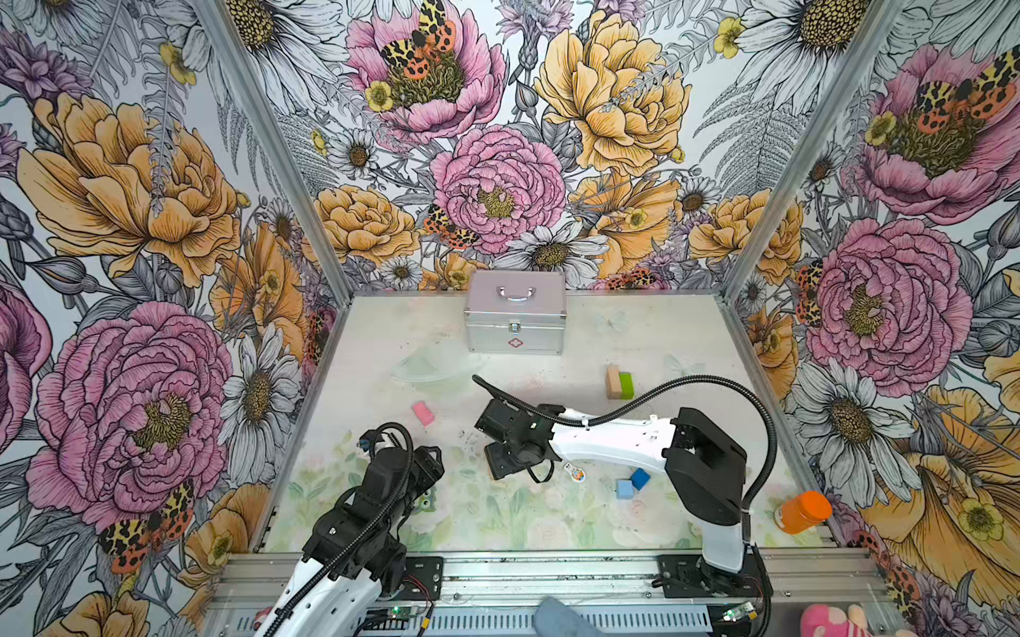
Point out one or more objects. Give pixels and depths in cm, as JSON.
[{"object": "small orange white toy", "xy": [577, 474], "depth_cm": 86.7}, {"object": "clear glass bowl", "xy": [440, 372], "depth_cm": 106.7}]
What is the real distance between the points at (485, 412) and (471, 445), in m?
0.287
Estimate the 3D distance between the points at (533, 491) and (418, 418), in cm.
32.7
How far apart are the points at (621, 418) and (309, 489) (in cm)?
69.8
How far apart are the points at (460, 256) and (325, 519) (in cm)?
78.4
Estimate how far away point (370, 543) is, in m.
0.549
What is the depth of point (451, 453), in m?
0.918
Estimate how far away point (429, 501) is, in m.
0.831
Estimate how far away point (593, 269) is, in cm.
122.1
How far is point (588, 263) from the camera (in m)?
1.199
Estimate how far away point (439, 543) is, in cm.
78.9
